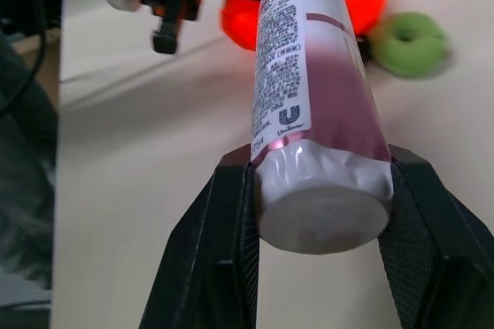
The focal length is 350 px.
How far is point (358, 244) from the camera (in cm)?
8.0
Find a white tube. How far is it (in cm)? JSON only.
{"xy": [314, 114], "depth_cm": 7.7}
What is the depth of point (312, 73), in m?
0.086
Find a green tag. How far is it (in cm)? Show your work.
Location: (409, 43)
Opposite edges: (382, 25), (440, 68)
Size in pixels = √((440 − 382)² + (68 − 25)²) = 72 px
Actual size ≈ 5.0 cm
Depth = focal length × actual size ÷ size in pixels = 350 × 5.0 ÷ 72 = 24.3 cm
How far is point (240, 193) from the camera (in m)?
0.069
